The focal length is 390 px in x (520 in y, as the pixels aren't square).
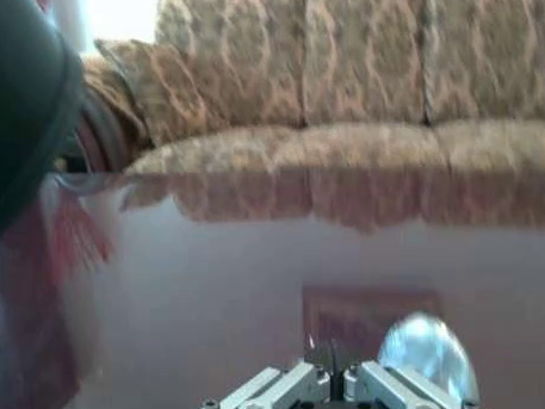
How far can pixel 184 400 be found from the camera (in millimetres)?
299

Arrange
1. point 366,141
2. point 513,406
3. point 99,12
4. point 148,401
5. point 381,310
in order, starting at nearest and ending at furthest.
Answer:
1. point 513,406
2. point 148,401
3. point 381,310
4. point 366,141
5. point 99,12

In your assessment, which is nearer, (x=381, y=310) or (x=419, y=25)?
(x=381, y=310)

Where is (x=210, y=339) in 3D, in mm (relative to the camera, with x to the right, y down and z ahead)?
(-57, 95, 365)

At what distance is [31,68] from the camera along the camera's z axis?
0.302 m

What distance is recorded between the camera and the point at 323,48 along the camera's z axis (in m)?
1.771

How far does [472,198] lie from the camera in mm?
629

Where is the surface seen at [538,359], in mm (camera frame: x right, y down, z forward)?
(214, 93, 289)

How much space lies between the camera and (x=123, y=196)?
0.848 m

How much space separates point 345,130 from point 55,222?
107.0 cm

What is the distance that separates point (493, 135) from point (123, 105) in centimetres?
133.5

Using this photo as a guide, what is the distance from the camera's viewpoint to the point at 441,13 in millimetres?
1616

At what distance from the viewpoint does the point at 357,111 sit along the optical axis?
1.730 meters

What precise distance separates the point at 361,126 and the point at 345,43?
33.6 centimetres

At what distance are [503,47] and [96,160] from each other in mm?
1624

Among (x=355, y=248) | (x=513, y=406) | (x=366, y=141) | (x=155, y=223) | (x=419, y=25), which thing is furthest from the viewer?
(x=419, y=25)

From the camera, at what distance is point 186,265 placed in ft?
1.683

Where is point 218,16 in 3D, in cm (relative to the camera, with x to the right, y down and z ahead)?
(-24.3, -66.0, 188.2)

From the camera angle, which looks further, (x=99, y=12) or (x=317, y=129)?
(x=99, y=12)

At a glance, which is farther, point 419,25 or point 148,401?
point 419,25

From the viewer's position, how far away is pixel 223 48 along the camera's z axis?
187.7 centimetres

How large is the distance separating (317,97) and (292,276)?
1406 millimetres

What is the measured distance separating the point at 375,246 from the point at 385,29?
4.539 ft
